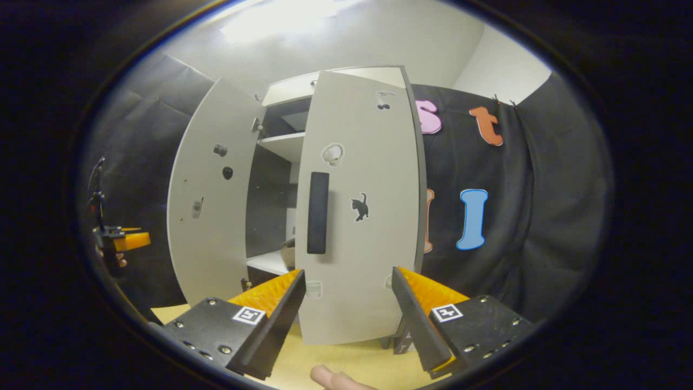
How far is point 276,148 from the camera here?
0.571 m

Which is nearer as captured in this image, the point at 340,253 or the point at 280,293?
the point at 280,293

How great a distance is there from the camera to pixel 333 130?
321 millimetres

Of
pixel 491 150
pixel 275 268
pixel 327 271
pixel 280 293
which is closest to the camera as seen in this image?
pixel 280 293

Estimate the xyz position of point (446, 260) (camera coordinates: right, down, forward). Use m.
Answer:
(0.455, 0.317, 0.659)

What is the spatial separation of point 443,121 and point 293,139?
28.25 inches

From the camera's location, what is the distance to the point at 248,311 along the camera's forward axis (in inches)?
2.43

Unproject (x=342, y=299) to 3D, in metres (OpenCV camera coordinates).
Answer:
(-0.010, 0.234, 0.302)

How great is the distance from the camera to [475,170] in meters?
0.653

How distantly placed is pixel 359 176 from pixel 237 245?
0.416m

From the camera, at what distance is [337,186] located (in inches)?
12.50

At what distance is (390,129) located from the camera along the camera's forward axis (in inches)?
14.16

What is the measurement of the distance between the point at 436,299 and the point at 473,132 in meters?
0.942

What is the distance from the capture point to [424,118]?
2.349ft

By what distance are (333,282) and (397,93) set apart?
540 millimetres

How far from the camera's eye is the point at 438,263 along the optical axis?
666 mm

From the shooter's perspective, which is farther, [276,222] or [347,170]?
[276,222]

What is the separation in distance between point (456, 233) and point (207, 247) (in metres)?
0.909

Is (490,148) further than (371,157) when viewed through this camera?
Yes

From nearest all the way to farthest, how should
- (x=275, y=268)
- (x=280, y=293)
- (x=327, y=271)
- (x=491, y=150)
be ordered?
(x=280, y=293) → (x=327, y=271) → (x=275, y=268) → (x=491, y=150)

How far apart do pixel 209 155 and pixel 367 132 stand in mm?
381

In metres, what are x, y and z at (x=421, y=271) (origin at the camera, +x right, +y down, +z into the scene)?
(0.336, 0.374, 0.679)

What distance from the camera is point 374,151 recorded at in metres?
0.344
